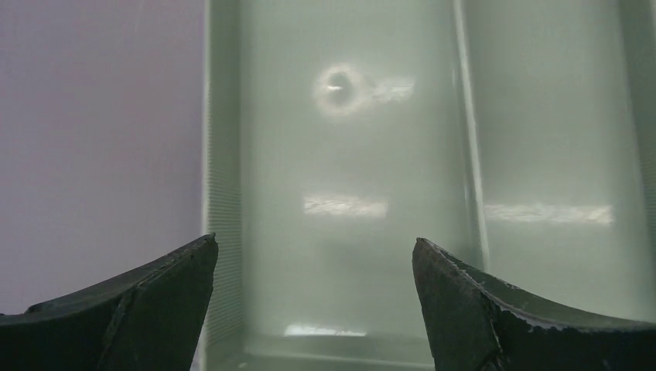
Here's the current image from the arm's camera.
distance from camera to the point at (500, 271)? approximately 243 mm
What's the camera depth reading for the point at (123, 68)? approximately 402 mm
Need to know the nearer one: the point at (97, 171) or the point at (452, 291). the point at (452, 291)
Find the difference in distance from the camera, the point at (189, 38) versus the point at (596, 341). approximately 445 mm
Compute the depth of the point at (128, 171) in camera coordinates. approximately 422 mm
